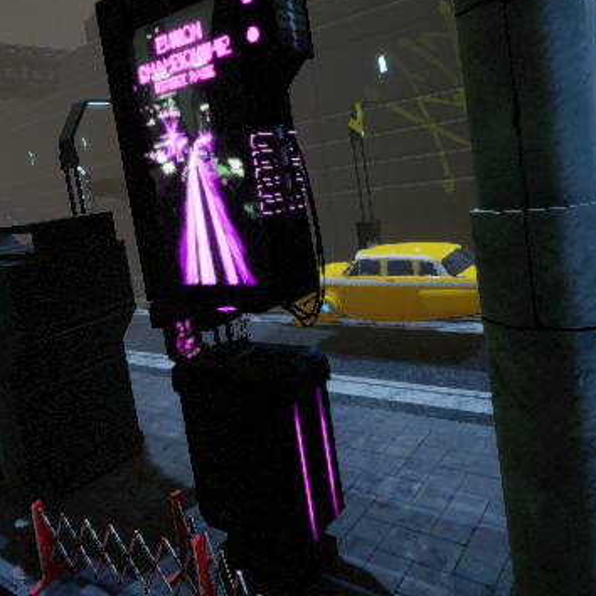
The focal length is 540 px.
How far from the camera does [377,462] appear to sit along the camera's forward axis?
303 inches

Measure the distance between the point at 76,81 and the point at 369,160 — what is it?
57.5ft

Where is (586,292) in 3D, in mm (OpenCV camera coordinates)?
(1501, -46, 2748)

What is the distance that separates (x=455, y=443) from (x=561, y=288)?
215 inches

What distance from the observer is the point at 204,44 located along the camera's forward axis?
4.71m

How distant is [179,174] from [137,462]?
526 centimetres

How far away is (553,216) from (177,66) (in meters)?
3.84

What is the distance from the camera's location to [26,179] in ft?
109

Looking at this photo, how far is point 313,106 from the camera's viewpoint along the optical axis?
63.7 feet

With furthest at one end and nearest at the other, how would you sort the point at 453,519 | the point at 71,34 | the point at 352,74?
the point at 71,34 → the point at 352,74 → the point at 453,519

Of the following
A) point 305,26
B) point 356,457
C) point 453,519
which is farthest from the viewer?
point 356,457

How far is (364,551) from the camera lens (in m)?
6.11

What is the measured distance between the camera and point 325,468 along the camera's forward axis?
18.4 ft

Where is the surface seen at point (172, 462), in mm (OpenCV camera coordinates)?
(-1857, 2378, 8685)

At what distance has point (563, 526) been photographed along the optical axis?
317cm

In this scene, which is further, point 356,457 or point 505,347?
point 356,457

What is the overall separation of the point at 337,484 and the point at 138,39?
4933 mm

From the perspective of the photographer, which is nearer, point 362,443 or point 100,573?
point 100,573

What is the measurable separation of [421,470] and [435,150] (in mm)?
12483

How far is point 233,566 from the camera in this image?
617 centimetres

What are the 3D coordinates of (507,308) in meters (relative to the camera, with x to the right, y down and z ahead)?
(1.17, 0.04, 2.99)

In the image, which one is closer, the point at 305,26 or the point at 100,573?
the point at 305,26

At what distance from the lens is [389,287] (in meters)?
10.9
